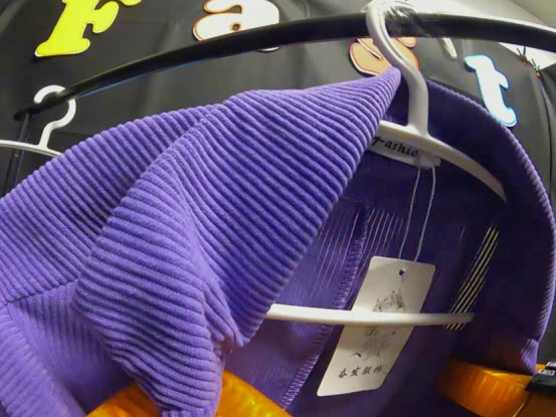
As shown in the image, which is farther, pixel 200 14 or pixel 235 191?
pixel 200 14

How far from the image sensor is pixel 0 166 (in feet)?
1.827

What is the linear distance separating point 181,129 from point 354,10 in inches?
35.91

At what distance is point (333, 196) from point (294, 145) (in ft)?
0.069

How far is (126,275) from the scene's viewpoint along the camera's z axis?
78 mm

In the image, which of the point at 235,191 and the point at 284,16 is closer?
the point at 235,191

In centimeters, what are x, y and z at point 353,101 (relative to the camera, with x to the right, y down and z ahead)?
(2.8, -4.1, 10.6)

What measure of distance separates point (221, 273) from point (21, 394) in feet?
0.283

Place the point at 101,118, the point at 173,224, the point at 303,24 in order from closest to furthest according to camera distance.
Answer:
the point at 173,224
the point at 303,24
the point at 101,118

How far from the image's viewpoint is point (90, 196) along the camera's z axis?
9.7 centimetres

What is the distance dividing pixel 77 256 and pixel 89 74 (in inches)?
29.06

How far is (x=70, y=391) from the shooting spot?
0.275 ft

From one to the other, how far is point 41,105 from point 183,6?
1.941ft

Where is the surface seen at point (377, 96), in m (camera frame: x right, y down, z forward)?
(0.040, -0.047, 0.112)

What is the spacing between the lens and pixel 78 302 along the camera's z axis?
77 millimetres

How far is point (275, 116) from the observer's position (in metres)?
0.099

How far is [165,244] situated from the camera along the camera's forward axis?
0.081 m

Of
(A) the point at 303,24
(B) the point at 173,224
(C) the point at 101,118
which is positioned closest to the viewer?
(B) the point at 173,224

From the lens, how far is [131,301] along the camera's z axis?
0.077m

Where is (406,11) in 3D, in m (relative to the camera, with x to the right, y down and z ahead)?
(0.077, -0.112, 0.129)

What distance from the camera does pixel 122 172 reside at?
0.100 meters

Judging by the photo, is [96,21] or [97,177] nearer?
[97,177]

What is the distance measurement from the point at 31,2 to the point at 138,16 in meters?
0.475
